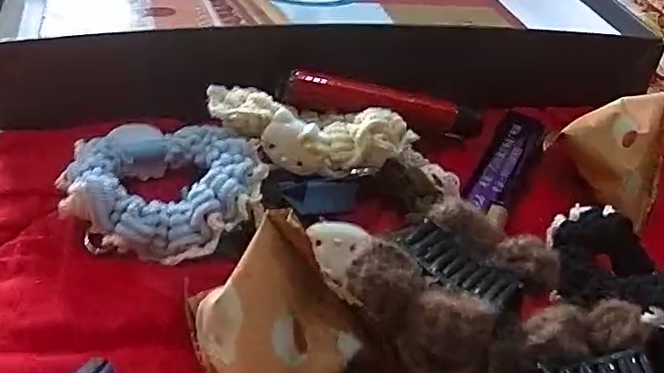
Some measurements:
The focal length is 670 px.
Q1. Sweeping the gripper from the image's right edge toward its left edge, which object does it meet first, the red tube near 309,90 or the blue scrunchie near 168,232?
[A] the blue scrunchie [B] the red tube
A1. [B] the red tube

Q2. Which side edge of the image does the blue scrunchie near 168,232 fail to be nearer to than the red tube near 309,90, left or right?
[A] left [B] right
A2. [B] right

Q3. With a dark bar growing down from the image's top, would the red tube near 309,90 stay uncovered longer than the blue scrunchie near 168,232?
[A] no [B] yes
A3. [A] no

